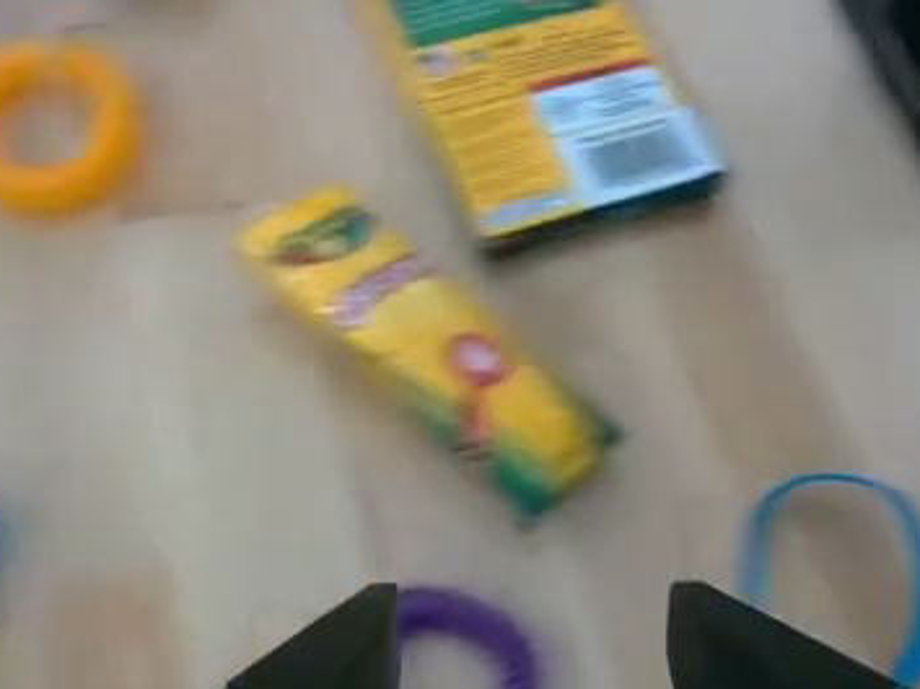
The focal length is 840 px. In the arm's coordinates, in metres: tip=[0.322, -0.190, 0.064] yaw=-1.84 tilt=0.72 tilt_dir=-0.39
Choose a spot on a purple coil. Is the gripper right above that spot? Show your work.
Purple coil: at (444, 612)
Where the gripper would land: (476, 683)
Offset right in the picture ≈ -0.007 m
Offset up in the picture ≈ 0.015 m
Picture right, in the arm's axes = (cos(yaw), sin(yaw)) = (cos(-1.84), sin(-1.84)) = (-0.266, -0.964)
Picture up, in the arm's axes = (-sin(yaw), cos(yaw)) = (0.964, -0.266)
Move = offset right × picture right + offset up × picture up = -0.007 × (-0.266, -0.964) + 0.015 × (0.964, -0.266) = (0.016, 0.003) m
Goal = tip + move = (0.322, -0.190) + (0.016, 0.003) = (0.338, -0.187) m
Distance to move = √(0.016² + 0.003²) = 0.016 m
Lined up (within 0.02 m)? 0.016 < 0.02, so yes
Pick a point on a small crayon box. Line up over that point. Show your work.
Small crayon box: at (340, 265)
Where the gripper would land: (476, 683)
Offset right in the picture ≈ -0.033 m
Offset up in the picture ≈ 0.089 m
Picture right, in the arm's axes = (cos(yaw), sin(yaw)) = (cos(-1.84), sin(-1.84)) = (-0.266, -0.964)
Picture up, in the arm's axes = (-sin(yaw), cos(yaw)) = (0.964, -0.266)
Move = offset right × picture right + offset up × picture up = -0.033 × (-0.266, -0.964) + 0.089 × (0.964, -0.266) = (0.095, 0.008) m
Goal = tip + move = (0.322, -0.190) + (0.095, 0.008) = (0.417, -0.182) m
Distance to move = √(0.095² + 0.008²) = 0.095 m
Lined up already (within 0.02 m)? 0.095 ≥ 0.02, so no
